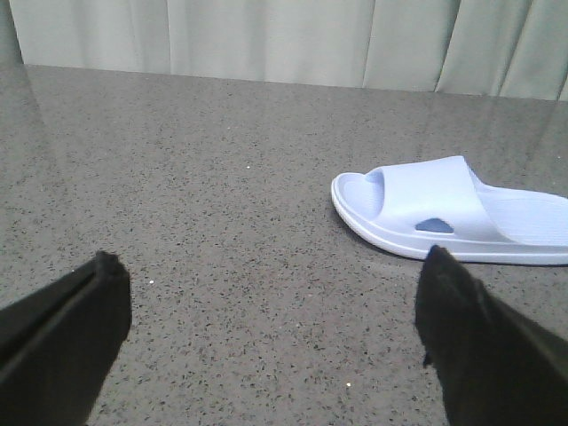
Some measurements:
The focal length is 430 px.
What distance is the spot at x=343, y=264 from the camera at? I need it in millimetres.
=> The camera is 367 millimetres from the spot at x=343, y=264.
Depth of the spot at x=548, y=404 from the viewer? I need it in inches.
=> It's roughly 2.6 inches from the lens.
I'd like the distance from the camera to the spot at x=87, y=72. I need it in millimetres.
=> 723 millimetres, roughly.
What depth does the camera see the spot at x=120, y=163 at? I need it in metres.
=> About 0.488 metres.
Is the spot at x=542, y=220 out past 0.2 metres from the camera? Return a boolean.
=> True
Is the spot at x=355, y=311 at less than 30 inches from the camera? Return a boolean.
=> True
